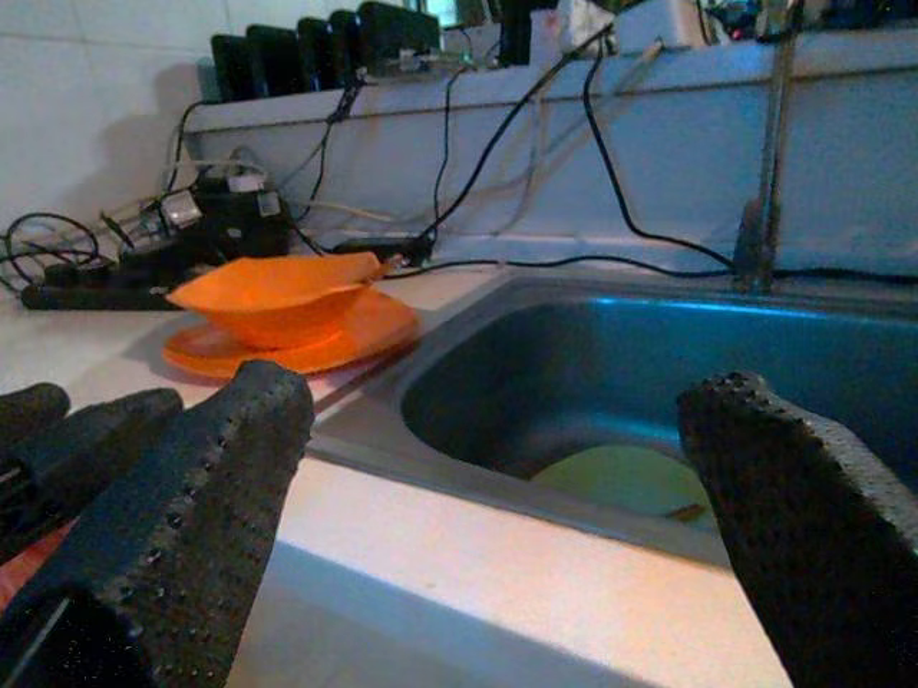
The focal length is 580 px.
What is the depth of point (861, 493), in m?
0.064
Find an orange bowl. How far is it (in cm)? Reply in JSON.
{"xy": [273, 318], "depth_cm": 47.7}
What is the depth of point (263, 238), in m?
0.861
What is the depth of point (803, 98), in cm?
53.7
